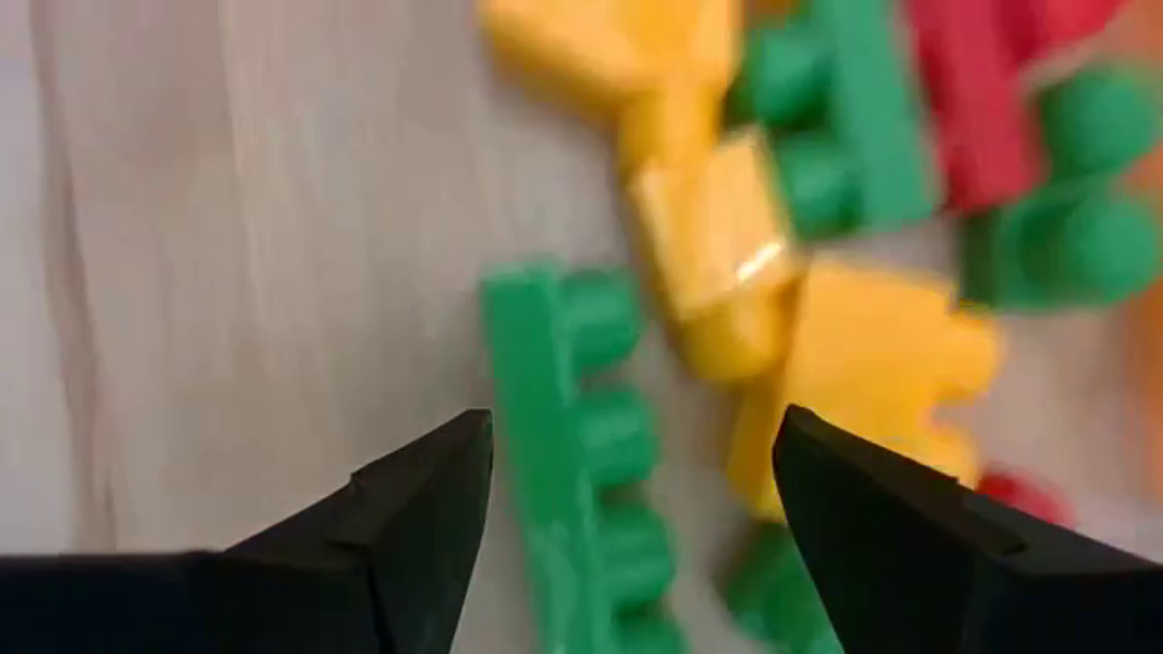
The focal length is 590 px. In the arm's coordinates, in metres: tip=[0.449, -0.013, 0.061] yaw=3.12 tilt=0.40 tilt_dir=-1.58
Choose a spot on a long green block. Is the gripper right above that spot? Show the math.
Long green block: pixel (582, 475)
Where the gripper would land: (622, 406)
Gap right in the picture ≈ -0.011 m
Gap up in the picture ≈ -0.018 m
Picture right, in the arm's axes = (cos(yaw), sin(yaw)) = (cos(3.12), sin(3.12)) = (-1.000, 0.022)
Picture up, in the arm's axes = (-sin(yaw), cos(yaw)) = (-0.022, -1.000)
Move = gap right × picture right + gap up × picture up = -0.011 × (-1.000, 0.022) + (-0.018) × (-0.022, -1.000) = (0.011, 0.018) m
Goal = tip + move = (0.449, -0.013) + (0.011, 0.018) = (0.460, 0.005) m
Length of the move = √(0.011² + 0.018²) = 0.021 m
Lined up (within 0.02 m)? 0.021 ≥ 0.02, so no
